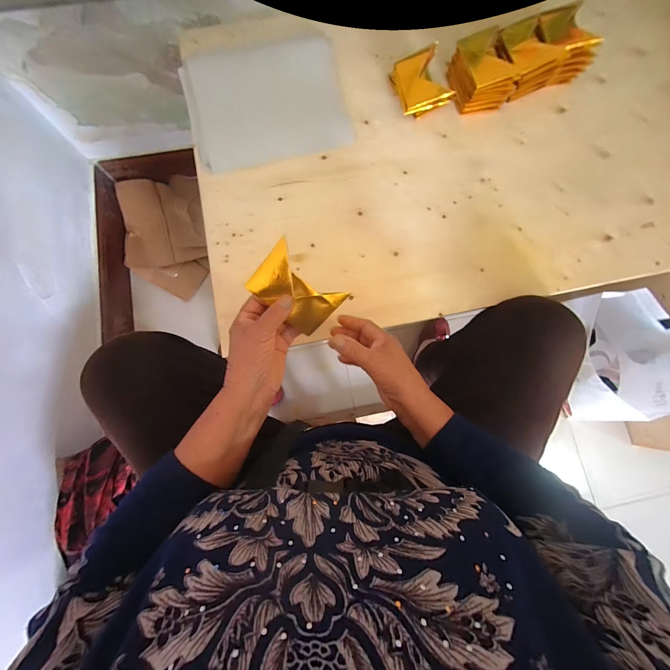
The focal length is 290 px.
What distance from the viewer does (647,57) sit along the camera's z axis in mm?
572

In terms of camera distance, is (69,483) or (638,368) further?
(638,368)

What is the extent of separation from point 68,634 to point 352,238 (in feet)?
1.654

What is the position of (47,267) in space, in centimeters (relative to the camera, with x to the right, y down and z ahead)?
(-63.0, -14.8, 63.4)

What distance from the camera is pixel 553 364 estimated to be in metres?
0.400

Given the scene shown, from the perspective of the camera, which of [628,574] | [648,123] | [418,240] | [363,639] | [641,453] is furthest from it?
[641,453]

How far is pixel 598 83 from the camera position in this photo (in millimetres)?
555

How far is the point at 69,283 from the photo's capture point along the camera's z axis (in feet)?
2.250

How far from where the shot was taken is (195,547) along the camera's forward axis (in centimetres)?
19.8

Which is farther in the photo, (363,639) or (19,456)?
(19,456)

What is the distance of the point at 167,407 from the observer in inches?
17.13

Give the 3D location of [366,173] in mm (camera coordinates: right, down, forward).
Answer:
(54, -280, 500)

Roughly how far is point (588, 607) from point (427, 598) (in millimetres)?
121

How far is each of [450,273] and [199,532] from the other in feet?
1.507

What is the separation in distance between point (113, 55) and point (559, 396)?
106.3 cm

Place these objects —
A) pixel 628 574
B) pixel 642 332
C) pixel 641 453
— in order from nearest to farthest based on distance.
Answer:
1. pixel 628 574
2. pixel 642 332
3. pixel 641 453

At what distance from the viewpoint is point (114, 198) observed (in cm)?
86.7

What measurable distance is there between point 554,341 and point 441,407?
0.720ft

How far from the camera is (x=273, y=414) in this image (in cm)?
77.7

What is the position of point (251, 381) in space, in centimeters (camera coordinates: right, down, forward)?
(-8.4, 4.6, 29.2)

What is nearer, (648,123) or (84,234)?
(648,123)

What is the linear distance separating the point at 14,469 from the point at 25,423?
8.4cm

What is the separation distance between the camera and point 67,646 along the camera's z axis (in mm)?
185
